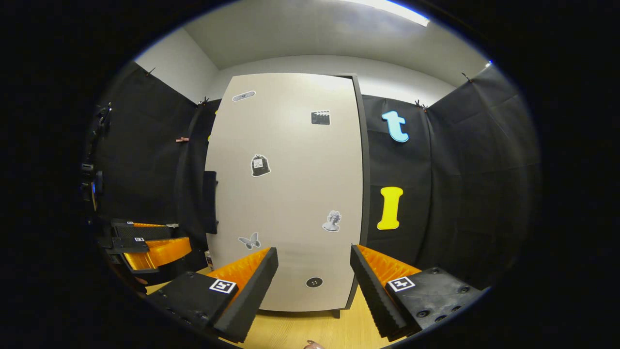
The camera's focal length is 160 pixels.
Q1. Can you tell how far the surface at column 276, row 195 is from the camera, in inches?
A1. The surface at column 276, row 195 sits about 12.3in away.

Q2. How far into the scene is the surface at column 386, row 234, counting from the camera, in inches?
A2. I'd estimate 32.6in.

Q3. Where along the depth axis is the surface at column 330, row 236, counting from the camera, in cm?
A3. About 30.7cm from the camera.

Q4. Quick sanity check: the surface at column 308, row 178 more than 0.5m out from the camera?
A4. no

